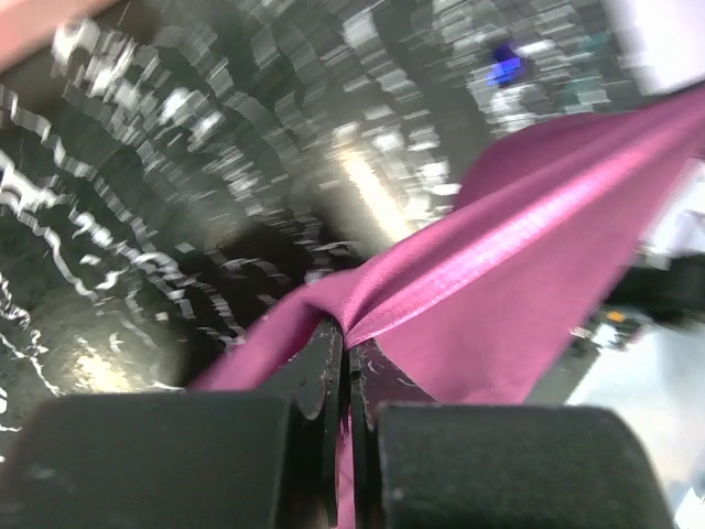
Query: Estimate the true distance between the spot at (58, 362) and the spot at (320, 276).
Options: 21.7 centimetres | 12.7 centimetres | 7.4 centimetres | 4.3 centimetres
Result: 21.7 centimetres
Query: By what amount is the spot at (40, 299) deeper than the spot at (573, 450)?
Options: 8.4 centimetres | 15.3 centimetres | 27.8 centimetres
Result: 27.8 centimetres
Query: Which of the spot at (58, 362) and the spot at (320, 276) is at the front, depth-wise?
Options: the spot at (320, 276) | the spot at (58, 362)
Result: the spot at (58, 362)
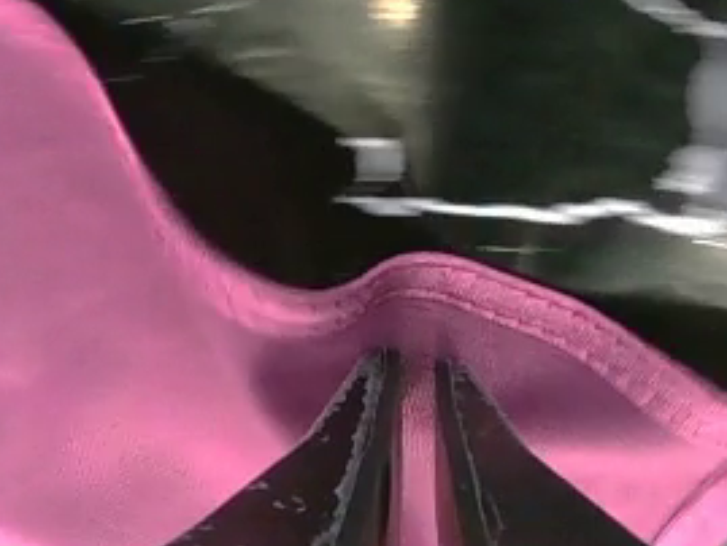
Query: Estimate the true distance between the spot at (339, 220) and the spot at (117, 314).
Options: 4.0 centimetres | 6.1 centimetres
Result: 4.0 centimetres
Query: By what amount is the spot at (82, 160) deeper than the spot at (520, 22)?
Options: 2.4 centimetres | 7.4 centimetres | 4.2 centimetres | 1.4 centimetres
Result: 2.4 centimetres
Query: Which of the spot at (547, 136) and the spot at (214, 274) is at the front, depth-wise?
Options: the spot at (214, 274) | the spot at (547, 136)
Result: the spot at (547, 136)
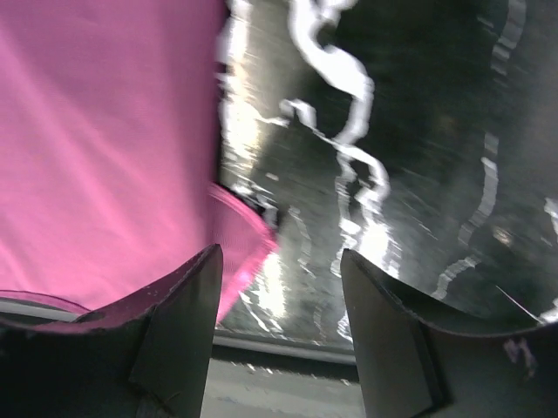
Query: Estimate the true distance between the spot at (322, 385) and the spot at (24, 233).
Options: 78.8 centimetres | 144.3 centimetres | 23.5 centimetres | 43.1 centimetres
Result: 23.5 centimetres
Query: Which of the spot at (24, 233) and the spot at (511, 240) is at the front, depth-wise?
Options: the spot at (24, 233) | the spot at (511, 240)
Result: the spot at (511, 240)
